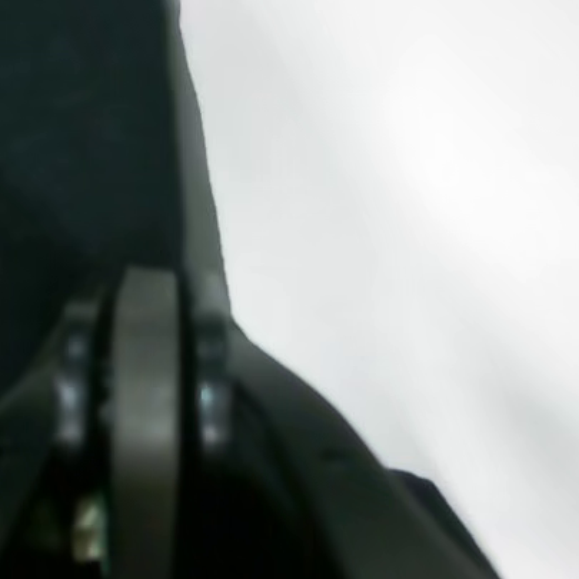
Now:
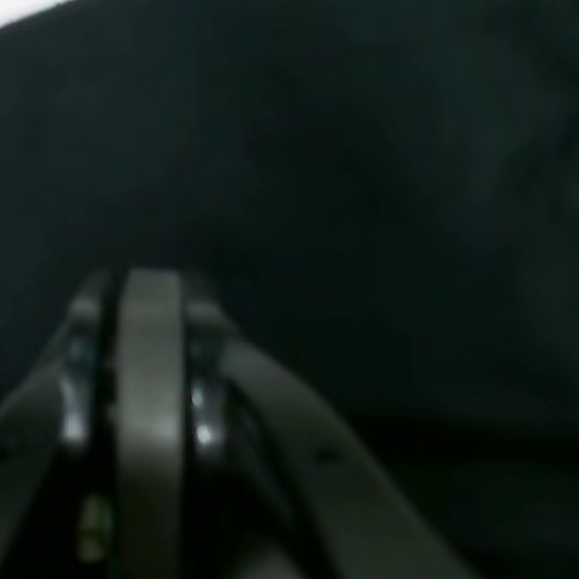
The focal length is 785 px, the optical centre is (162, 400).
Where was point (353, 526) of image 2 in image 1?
on the gripper
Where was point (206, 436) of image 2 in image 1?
moved
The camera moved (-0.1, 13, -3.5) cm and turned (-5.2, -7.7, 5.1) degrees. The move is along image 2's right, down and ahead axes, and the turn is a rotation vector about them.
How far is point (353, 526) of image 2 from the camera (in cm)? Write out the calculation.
In image 1: it moves with the camera, so can't triangulate
Depth ≈ 7.5 cm
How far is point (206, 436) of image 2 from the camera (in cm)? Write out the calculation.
In image 1: it moved, so can't triangulate
Depth ≈ 9.6 cm
